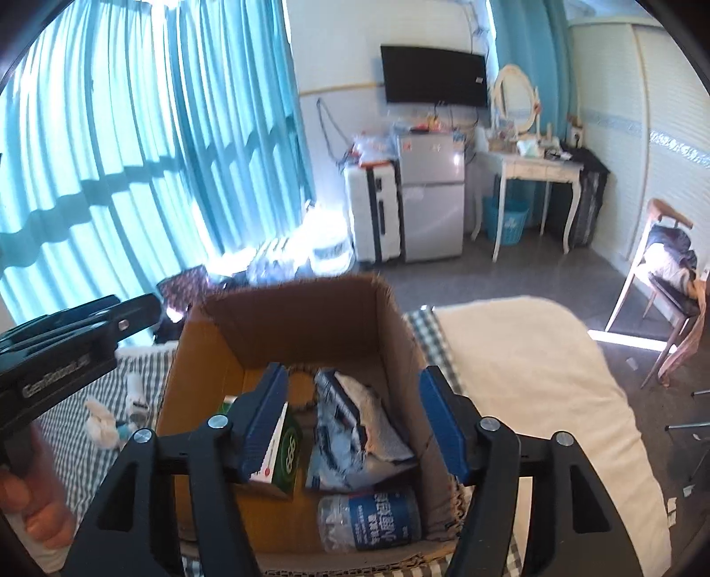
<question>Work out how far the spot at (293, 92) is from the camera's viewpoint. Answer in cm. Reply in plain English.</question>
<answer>The estimated depth of the spot at (293, 92) from the camera is 136 cm.</answer>
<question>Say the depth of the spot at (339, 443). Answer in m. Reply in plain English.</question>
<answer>Relative to the camera, the spot at (339, 443) sits at a depth of 0.23 m.</answer>
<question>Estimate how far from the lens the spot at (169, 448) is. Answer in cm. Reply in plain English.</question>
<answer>The spot at (169, 448) sits 6 cm from the camera.</answer>
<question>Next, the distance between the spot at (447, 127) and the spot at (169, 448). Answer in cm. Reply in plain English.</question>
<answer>The straight-line distance between the spot at (447, 127) and the spot at (169, 448) is 201 cm.</answer>
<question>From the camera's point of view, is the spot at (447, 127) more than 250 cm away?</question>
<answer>no</answer>
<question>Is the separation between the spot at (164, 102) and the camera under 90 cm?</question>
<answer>no</answer>
